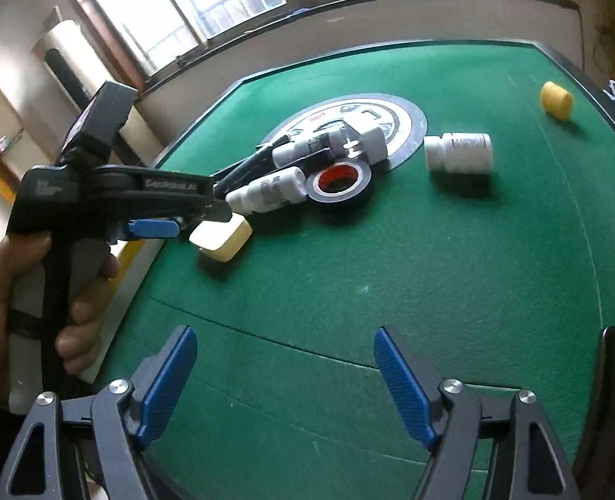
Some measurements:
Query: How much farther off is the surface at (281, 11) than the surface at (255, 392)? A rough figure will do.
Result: by 878 millimetres
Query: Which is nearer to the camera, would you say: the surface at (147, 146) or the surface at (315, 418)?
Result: It's the surface at (315, 418).
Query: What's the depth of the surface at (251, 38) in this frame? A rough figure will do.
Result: About 1114 millimetres.
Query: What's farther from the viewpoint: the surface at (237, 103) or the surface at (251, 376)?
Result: the surface at (237, 103)
